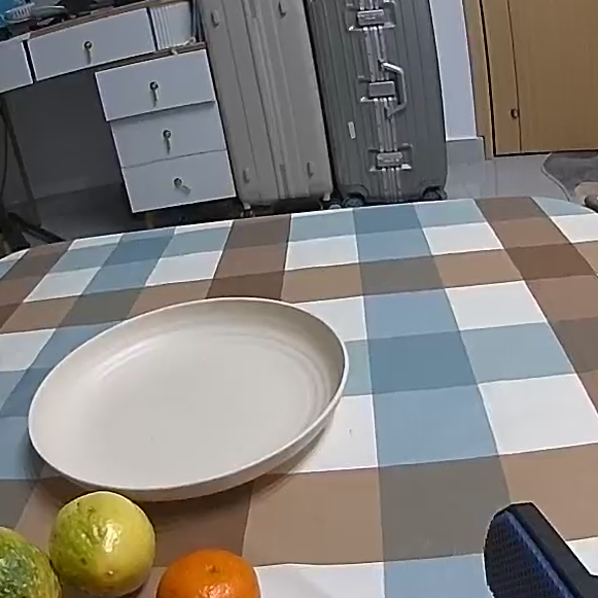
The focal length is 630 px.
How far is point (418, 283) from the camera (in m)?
0.50
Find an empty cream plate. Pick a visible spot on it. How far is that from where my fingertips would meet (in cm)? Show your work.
Where the fingertips would meet: pixel (231, 510), depth ≈ 12.9 cm
Empty cream plate: pixel (185, 390), depth ≈ 42.5 cm
Forward = object depth − fingertip depth = 42.5 − 12.9 = 29.6 cm
Right of the fingertips ≈ -2.8 cm
Down from the fingertips ≈ 0.0 cm
Total distance = √(forward² + right² + down²) = √(29.6² + (-2.8)² + 0.0²) = 29.7 cm
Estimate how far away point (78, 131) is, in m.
2.50
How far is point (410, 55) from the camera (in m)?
1.75
